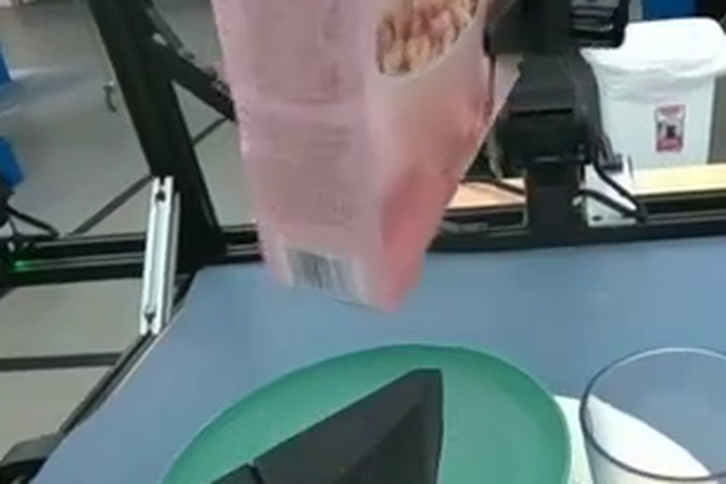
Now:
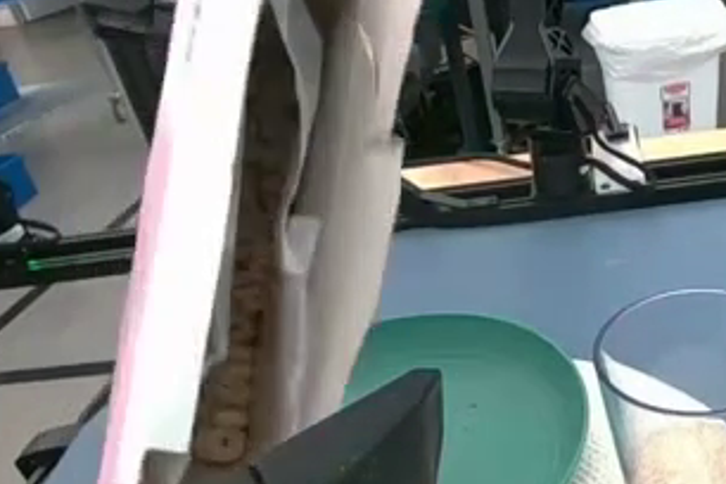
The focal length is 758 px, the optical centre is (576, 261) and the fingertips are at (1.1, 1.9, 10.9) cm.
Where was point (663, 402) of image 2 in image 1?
[644, 463]
